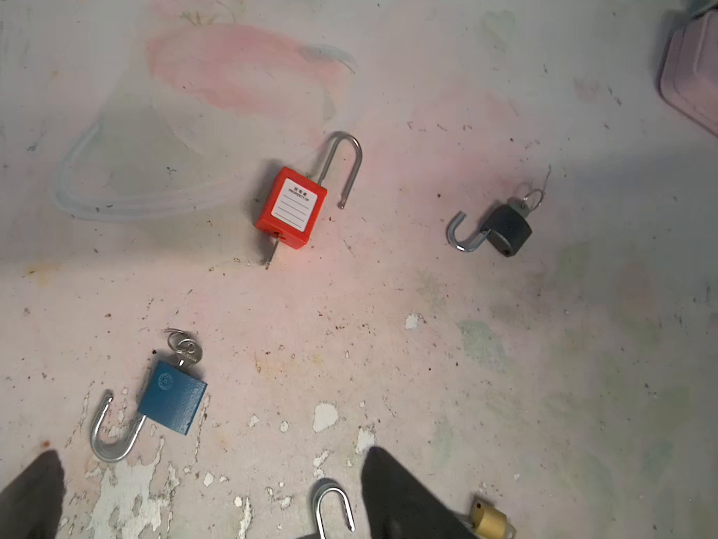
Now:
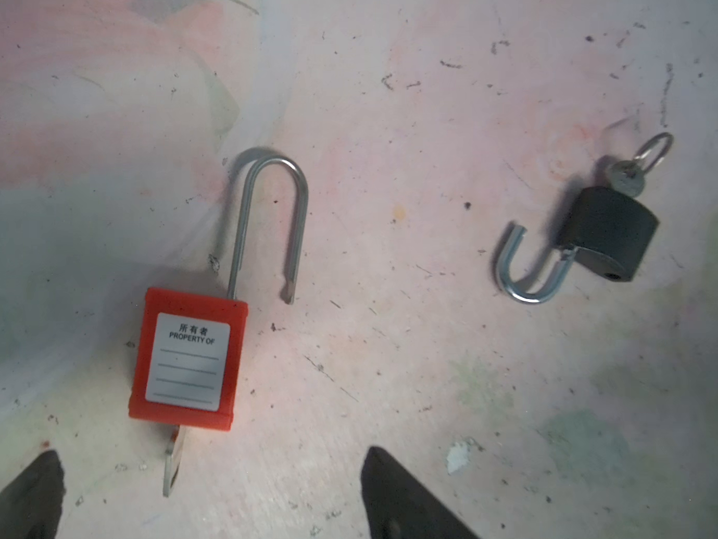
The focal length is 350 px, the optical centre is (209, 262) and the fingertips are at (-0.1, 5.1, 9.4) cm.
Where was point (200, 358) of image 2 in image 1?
[300, 205]
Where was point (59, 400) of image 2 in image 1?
[215, 215]
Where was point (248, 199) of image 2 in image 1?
[333, 151]
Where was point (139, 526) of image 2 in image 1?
[238, 294]
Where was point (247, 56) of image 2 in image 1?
[345, 90]
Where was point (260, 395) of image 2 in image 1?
[315, 250]
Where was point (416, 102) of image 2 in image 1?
[422, 139]
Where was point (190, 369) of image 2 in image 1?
[294, 208]
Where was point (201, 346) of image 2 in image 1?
[302, 200]
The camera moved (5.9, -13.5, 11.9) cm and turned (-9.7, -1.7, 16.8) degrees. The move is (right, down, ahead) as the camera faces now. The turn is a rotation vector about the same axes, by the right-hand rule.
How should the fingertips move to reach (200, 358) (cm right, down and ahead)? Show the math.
In image 1: (300, 205)
Lens distortion: small
Corrected for the turn = (300, 205) rotated by (9.7, 1.7, -16.8) degrees = (285, 115)
Disparity in y = 115 - 358 = -243 px
Pixels from centre = 115 - 262 = -147 px
Depth = (focal length * move down - pixels from centre * move ahead) / disparity = (350 * (-13.5) - (-147) * 11.9) / (-243) = (-4725 - (-1749.3)) / (-243) = -2975.7 / (-243) = 12.2 cm
Right of the camera ≈ -0.3 cm
Down from the camera ≈ 3.1 cm
From the fingertips = (right, down, depth) - fingertips = (-0.3, 3.1, 12.2) - (-0.1, 5.1, 9.4) = (-0.2, -2.0, 2.8) cm
Between the fingers? no
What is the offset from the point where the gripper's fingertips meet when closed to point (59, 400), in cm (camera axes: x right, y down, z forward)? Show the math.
In image 1: (215, 215)
Lens distortion: small
Corrected for the turn = (215, 215) rotated by (9.7, 1.7, -16.8) degrees = (202, 152)
Disparity in y = 152 - 400 = -248 px
Pixels from centre = 152 - 262 = -110 px
Depth = (focal length * move down - pixels from centre * move ahead) / disparity = (350 * (-13.5) - (-110) * 11.9) / (-248) = (-4725 - (-1309)) / (-248) = -3416 / (-248) = 13.8 cm
Right of the camera ≈ -5.9 cm
Down from the camera ≈ 5.0 cm
From the fingertips = (right, down, depth) - fingertips = (-5.9, 5.0, 13.8) - (-0.1, 5.1, 9.4) = (-5.8, -0.1, 4.4) cm
Between the fingers? no
